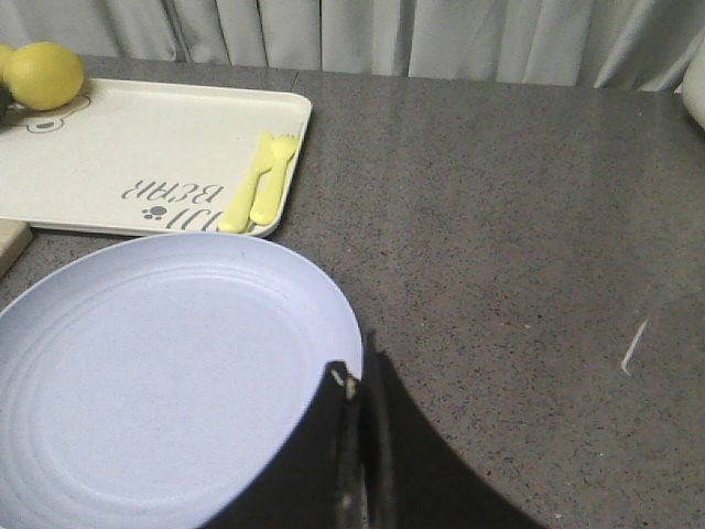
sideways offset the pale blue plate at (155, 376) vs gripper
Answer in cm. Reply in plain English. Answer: About 12.6 cm to the left, I think.
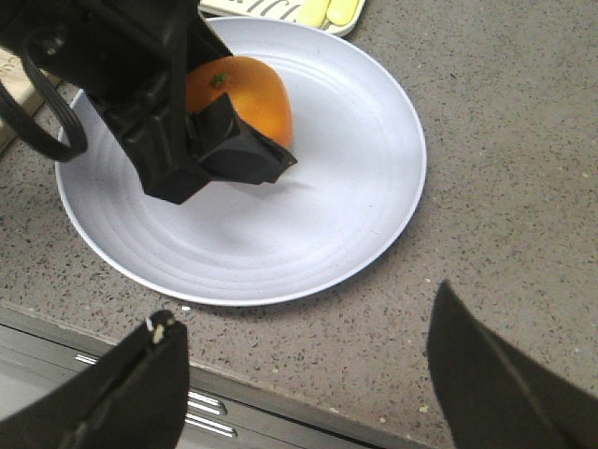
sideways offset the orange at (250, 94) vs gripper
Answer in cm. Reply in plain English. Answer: About 3.0 cm to the left, I think.
